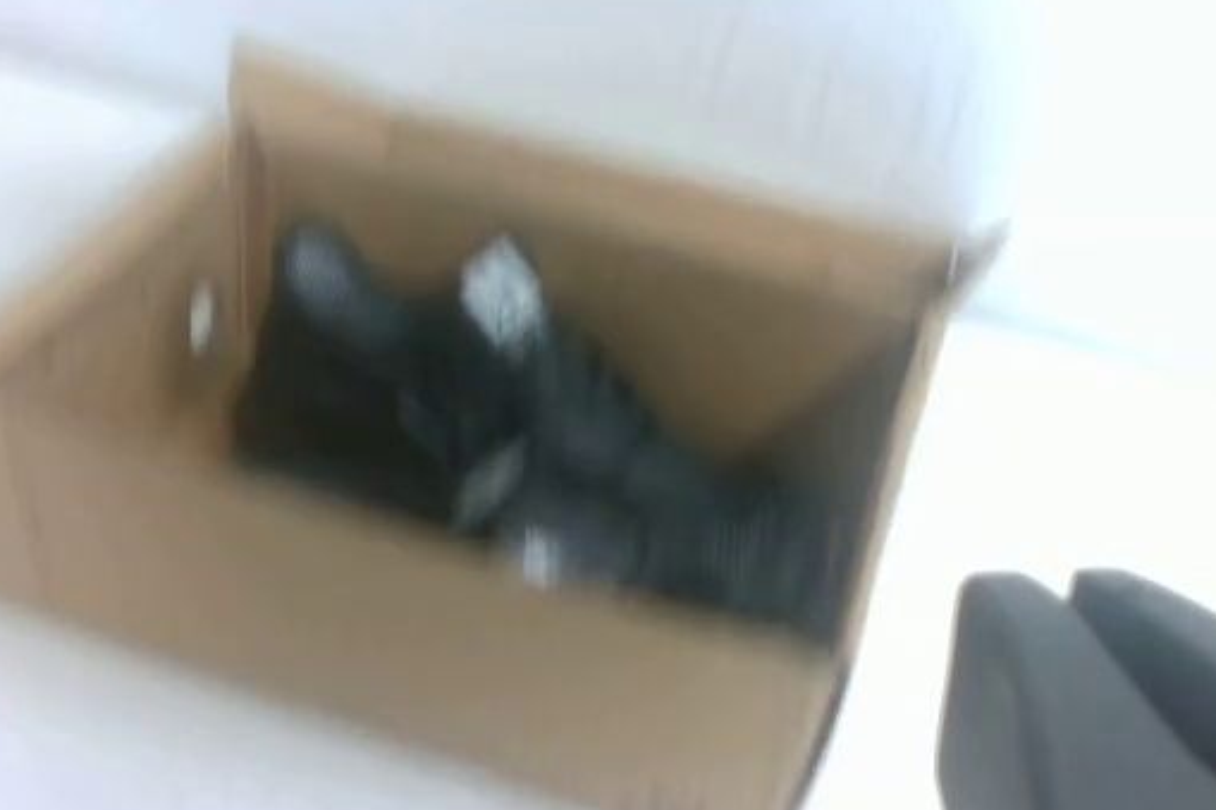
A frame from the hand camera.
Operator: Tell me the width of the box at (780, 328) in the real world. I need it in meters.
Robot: 0.317 m
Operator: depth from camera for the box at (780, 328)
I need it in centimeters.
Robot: 60.6 cm
